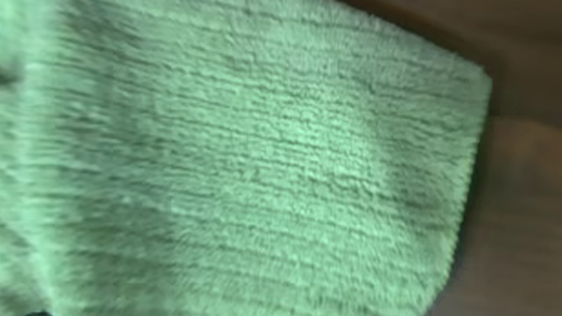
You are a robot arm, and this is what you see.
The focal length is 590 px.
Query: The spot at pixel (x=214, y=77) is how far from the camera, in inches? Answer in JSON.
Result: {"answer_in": 7.7}
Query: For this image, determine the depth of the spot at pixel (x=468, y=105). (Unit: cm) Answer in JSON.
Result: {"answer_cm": 17.6}
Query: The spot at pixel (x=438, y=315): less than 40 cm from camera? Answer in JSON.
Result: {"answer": true}
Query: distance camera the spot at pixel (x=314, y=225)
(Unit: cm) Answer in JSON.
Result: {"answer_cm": 18.7}
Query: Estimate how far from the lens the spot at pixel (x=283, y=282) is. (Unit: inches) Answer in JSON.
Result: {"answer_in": 7.4}
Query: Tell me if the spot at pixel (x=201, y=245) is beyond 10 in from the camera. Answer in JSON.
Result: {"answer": false}
